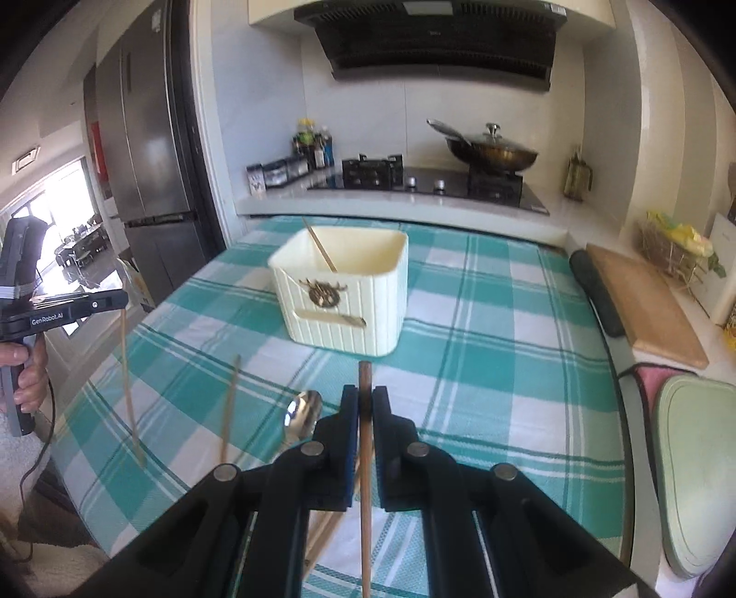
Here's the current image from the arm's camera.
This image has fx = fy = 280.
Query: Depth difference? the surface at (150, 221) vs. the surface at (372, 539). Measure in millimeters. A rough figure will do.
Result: Around 815 mm
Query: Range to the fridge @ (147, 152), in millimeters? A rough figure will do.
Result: Around 749 mm
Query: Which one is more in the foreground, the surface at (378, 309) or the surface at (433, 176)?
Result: The surface at (378, 309)
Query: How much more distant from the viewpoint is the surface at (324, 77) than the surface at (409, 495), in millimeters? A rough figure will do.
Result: Around 872 mm
